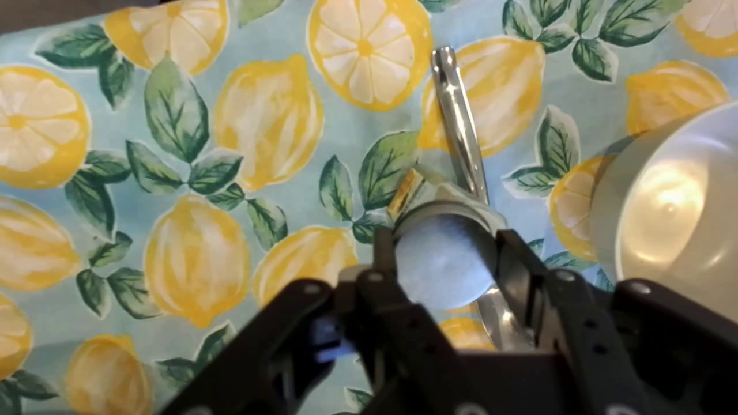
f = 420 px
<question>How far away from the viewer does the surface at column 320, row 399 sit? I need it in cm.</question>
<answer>Looks like 30.8 centimeters.</answer>
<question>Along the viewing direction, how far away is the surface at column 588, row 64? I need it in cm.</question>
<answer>The camera is 26.7 centimeters from the surface at column 588, row 64.</answer>
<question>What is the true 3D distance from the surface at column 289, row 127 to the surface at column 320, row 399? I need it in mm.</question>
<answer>~196 millimeters</answer>
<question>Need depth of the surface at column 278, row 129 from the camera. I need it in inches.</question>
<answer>Roughly 10.5 inches.</answer>
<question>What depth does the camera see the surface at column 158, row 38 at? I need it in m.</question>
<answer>I'd estimate 0.252 meters.</answer>
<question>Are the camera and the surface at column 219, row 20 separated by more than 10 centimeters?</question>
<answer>Yes.</answer>
